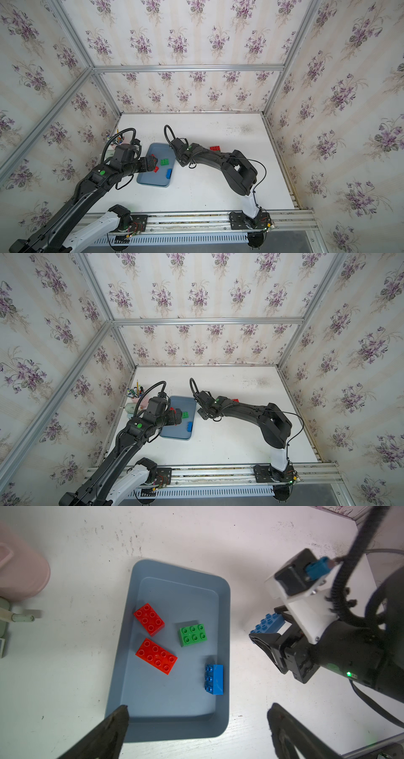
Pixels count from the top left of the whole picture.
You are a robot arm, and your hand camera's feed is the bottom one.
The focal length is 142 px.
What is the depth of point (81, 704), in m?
0.218
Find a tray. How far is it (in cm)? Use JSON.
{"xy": [225, 637], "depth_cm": 28.3}
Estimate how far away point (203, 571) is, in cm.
32.7
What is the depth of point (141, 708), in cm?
23.9
